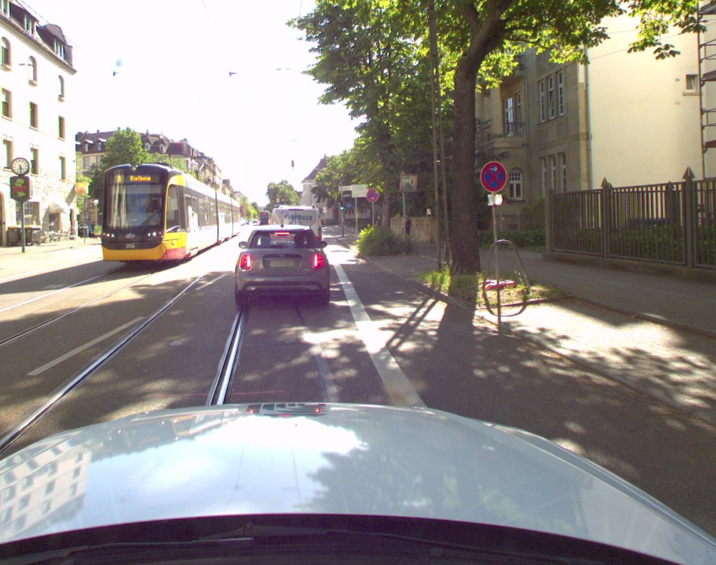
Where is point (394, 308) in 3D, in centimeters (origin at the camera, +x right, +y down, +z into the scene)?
(55, 41, 879)

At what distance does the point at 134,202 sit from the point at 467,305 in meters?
12.6

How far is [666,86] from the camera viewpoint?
2409 centimetres

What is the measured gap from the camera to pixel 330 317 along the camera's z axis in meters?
7.71

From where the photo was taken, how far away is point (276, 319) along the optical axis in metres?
8.08

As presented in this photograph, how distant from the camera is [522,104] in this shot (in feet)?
95.3

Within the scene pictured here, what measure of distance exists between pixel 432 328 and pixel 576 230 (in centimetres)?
916

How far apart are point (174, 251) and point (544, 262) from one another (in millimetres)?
11329

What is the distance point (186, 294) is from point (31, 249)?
2346 centimetres

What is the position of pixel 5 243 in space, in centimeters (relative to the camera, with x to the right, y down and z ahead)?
(-2326, -239, 2885)

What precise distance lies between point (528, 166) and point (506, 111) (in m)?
4.66

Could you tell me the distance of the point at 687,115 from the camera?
24415 millimetres

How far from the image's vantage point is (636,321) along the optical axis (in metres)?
7.81

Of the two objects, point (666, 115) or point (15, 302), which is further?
point (666, 115)

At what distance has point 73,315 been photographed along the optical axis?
764 cm

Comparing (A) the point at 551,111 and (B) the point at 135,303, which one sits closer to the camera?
(B) the point at 135,303

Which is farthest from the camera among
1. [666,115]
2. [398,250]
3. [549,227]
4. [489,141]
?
[489,141]

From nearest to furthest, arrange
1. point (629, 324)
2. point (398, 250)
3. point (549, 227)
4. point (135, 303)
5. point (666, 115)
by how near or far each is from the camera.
point (629, 324) < point (135, 303) < point (549, 227) < point (398, 250) < point (666, 115)

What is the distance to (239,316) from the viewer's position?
7.68 meters

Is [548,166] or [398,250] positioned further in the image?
[548,166]

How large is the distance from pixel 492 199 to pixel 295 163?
18816 millimetres

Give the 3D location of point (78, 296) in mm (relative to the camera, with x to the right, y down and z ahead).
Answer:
(-5810, 321, 9448)

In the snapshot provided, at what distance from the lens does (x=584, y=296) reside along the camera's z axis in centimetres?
935
